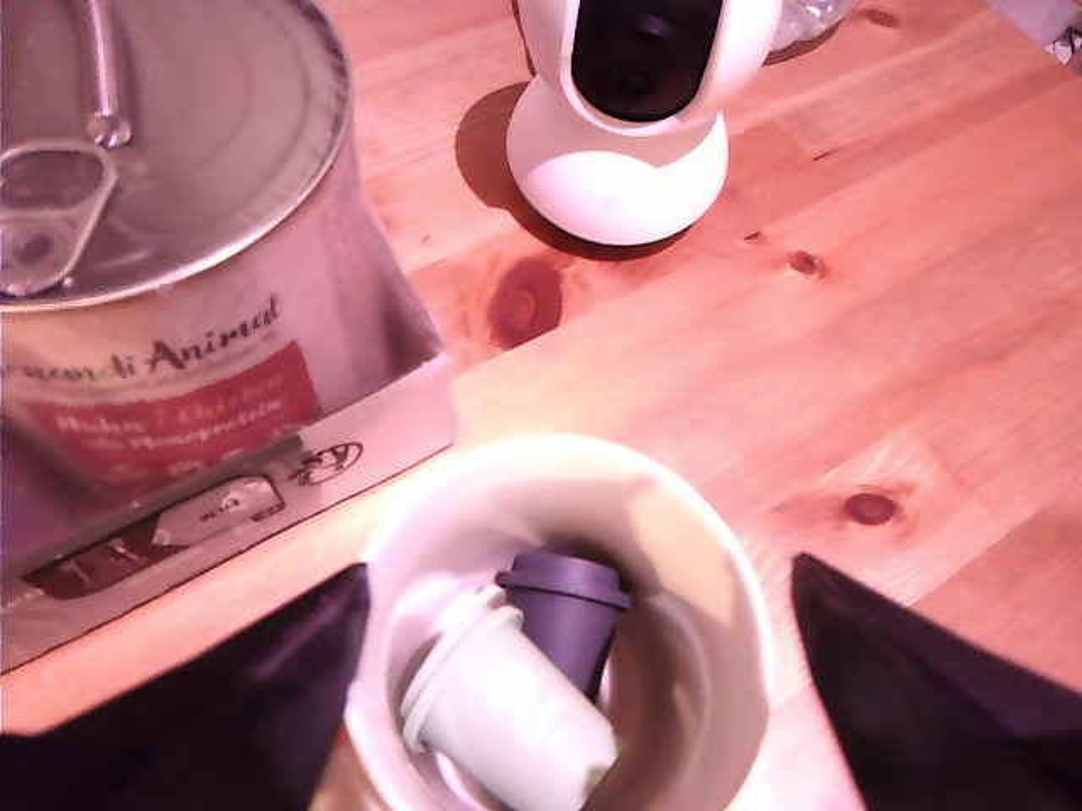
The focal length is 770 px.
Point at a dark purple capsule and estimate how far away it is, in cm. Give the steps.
Position in the image: (568, 610)
Edge pixels: (524, 554), (611, 646)
Size in pixels = sqrt((611 - 524)^2 + (646 - 554)^2) = 127 px
Real size: about 3.0 cm
Depth = focal length * real size / size in pixels = 770 * 3.0 / 127 = 18.2 cm
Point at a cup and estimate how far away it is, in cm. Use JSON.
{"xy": [558, 453], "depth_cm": 16.9}
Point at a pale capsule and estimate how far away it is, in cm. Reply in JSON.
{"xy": [509, 718], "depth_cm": 15.2}
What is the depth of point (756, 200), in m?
0.30
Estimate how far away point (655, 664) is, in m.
0.19
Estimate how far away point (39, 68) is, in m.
0.14
